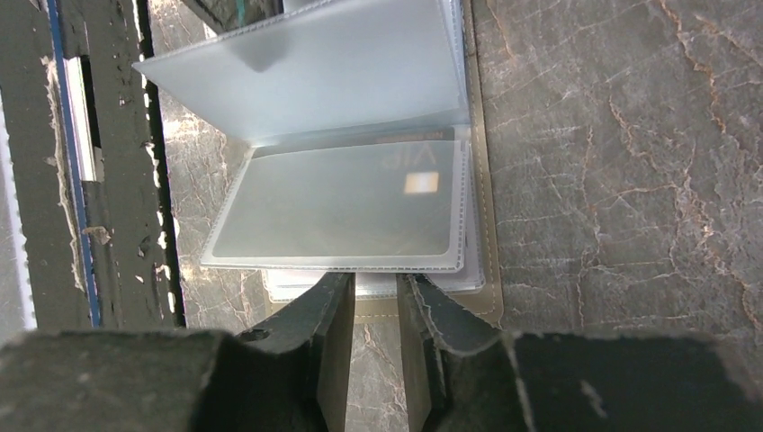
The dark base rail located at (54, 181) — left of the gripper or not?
Yes

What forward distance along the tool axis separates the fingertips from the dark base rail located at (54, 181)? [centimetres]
7.9

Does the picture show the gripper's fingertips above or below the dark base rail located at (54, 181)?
Below

